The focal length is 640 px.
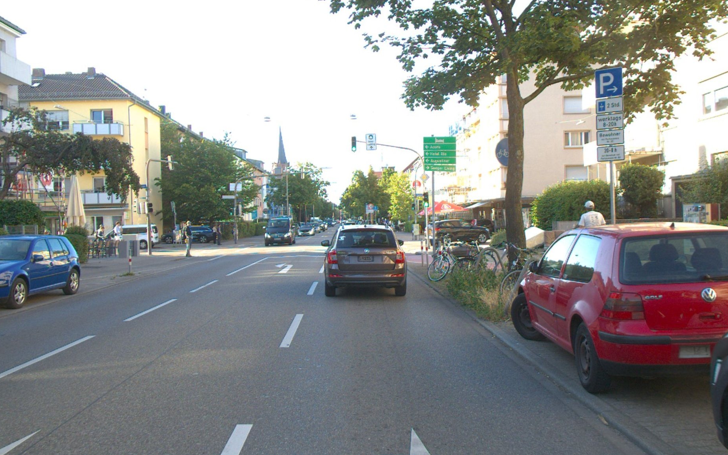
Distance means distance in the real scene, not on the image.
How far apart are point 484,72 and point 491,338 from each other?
521 cm

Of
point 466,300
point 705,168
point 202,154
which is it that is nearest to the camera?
point 466,300

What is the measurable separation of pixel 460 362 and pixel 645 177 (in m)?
22.1

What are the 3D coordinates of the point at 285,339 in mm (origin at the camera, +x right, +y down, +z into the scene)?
(-1031, 1393, 8323)

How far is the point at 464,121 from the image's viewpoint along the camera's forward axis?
7066cm

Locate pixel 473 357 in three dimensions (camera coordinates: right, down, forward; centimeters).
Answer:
(126, 143, 735)

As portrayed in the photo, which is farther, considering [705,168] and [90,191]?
[90,191]

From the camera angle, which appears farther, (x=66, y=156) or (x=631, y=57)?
(x=66, y=156)

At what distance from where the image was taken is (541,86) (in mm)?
11494

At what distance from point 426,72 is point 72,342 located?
7.44m

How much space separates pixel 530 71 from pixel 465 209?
47515 mm

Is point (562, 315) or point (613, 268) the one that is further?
point (562, 315)

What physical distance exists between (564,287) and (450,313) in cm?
437

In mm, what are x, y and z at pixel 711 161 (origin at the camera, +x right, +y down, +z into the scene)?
(13337, -2402, 24423)

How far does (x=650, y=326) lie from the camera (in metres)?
4.82

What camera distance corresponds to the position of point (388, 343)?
8.16 metres

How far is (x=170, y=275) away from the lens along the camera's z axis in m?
20.8

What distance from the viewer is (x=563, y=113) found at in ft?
175

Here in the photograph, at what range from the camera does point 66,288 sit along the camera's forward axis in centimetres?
1554

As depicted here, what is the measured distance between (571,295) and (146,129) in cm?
5919

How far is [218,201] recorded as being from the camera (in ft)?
194

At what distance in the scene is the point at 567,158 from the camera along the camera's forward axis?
5339 centimetres

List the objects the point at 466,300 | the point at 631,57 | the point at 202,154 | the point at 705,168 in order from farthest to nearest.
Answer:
the point at 202,154 > the point at 705,168 > the point at 466,300 > the point at 631,57
